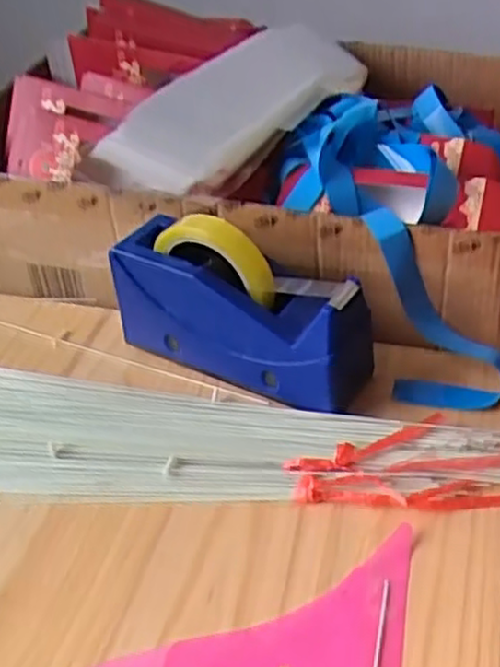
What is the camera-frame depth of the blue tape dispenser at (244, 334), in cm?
56.3
